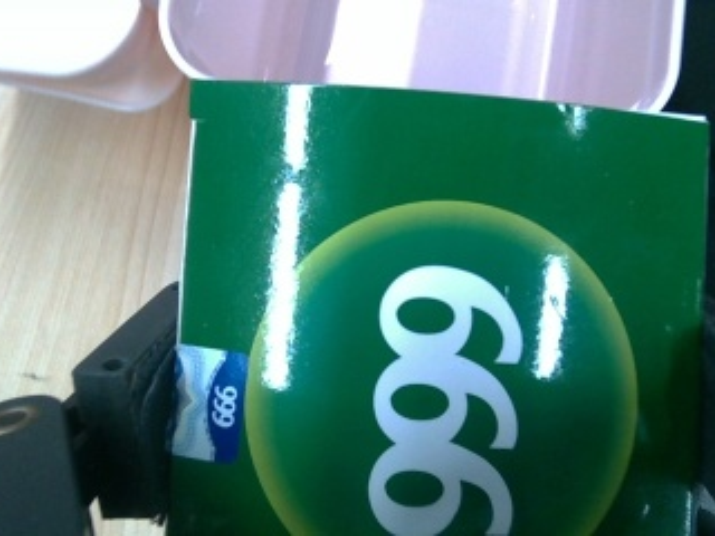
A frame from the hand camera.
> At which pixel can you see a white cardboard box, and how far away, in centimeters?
The camera can't see the white cardboard box from here.
> Point to the small blue-and-white label, then give the depth in centimeters.
<213, 405>, 7.0 cm
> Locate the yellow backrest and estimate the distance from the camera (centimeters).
There isn't a yellow backrest in this view.
